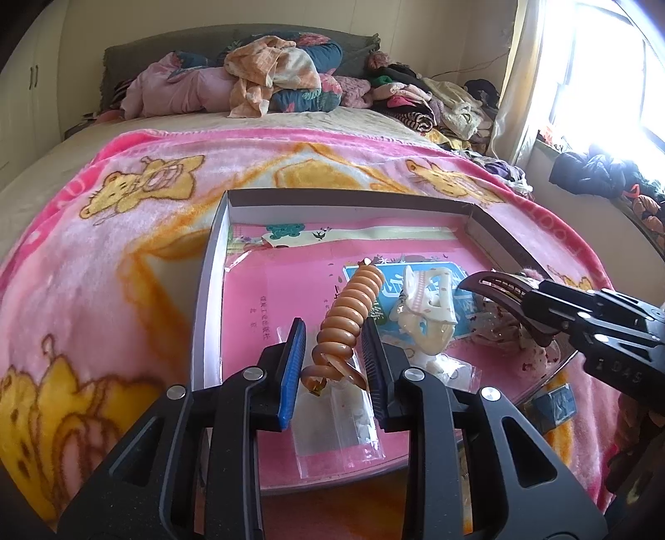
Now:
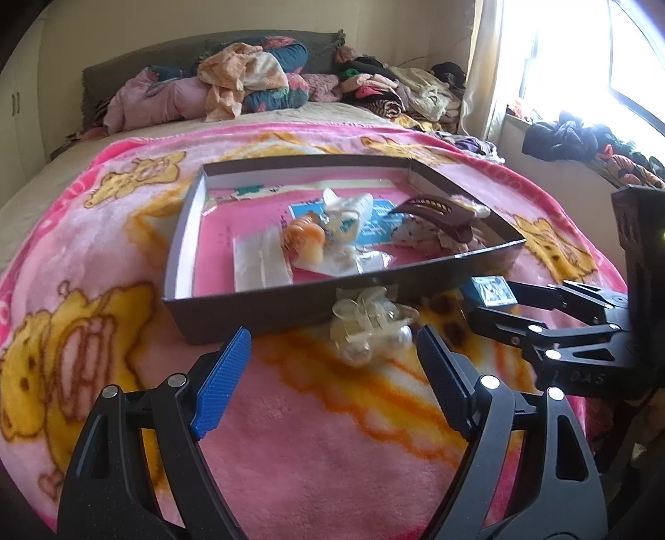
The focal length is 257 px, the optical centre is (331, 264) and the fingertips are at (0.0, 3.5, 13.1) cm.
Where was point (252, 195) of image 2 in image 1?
[291, 241]
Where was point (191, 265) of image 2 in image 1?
[216, 367]
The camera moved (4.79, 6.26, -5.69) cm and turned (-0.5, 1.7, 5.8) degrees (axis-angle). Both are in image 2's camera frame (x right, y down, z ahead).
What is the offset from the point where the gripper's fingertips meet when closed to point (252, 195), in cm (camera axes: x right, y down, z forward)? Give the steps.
Match in image 1: (291, 241)
Lens distortion: too large to triangulate
Depth ≈ 28.5 cm
Right of the camera ≈ -9.3 cm
Down from the camera ≈ -8.1 cm
From the fingertips = (right, down, depth) − fingertips = (-9.3, -8.1, 28.5) − (0.0, 3.5, 13.1) = (-9.3, -11.6, 15.4) cm
Would the fingertips close on that exact spot? no
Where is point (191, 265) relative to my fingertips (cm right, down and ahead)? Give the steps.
Match in image 1: (216, 367)
Lens distortion: too large to triangulate
Depth ≈ 17.8 cm
Right of the camera ≈ -10.8 cm
Down from the camera ≈ 0.1 cm
From the fingertips = (right, down, depth) − fingertips = (-10.8, 0.1, 17.8) − (0.0, 3.5, 13.1) = (-10.8, -3.4, 4.7) cm
Would the fingertips close on that exact spot? no
